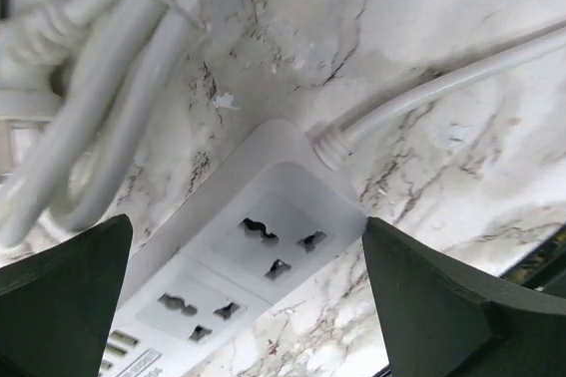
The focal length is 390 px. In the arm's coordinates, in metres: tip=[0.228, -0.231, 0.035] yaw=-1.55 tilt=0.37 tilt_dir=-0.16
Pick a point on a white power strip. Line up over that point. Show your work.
White power strip: at (273, 215)
Where the gripper would land: (246, 225)
Offset right in the image: about 0.009 m
Offset up in the image: about 0.012 m
Image right, in the arm's axes = (cos(yaw), sin(yaw)) = (cos(-1.55), sin(-1.55)) = (0.021, -1.000)
Image up, in the arm's axes = (-sin(yaw), cos(yaw)) = (1.000, 0.021)
Move = offset right * image right + offset up * image up = 0.009 * (0.021, -1.000) + 0.012 * (1.000, 0.021) = (0.012, -0.009) m
Target = tip + move = (0.228, -0.231) + (0.012, -0.009) = (0.240, -0.240) m
Distance to move = sqrt(0.012^2 + (-0.009)^2) = 0.015 m
Lined up already (within 0.02 m)? 0.015 < 0.02, so yes
